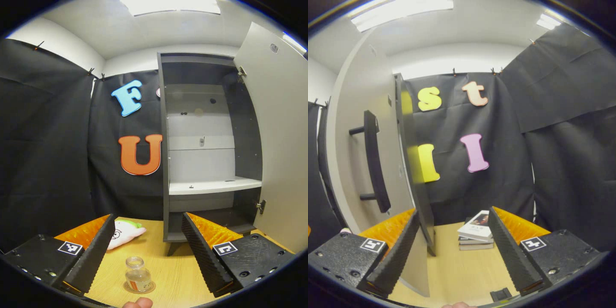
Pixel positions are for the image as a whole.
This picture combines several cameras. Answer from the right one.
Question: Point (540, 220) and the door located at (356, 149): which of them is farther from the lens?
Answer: Comparing how far point (540, 220) and the door located at (356, 149) are from the camera, the farther is point (540, 220).

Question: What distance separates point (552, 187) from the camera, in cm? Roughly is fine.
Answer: Point (552, 187) sits 75cm from the camera.

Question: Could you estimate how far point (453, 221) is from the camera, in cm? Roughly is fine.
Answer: Point (453, 221) appears at a camera distance of 89cm.

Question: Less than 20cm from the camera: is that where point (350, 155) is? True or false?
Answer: True

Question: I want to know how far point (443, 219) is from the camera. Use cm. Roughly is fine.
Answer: Looking through the camera, point (443, 219) is about 88cm away.

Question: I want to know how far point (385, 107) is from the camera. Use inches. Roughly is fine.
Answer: Point (385, 107) appears at a camera distance of 12in.

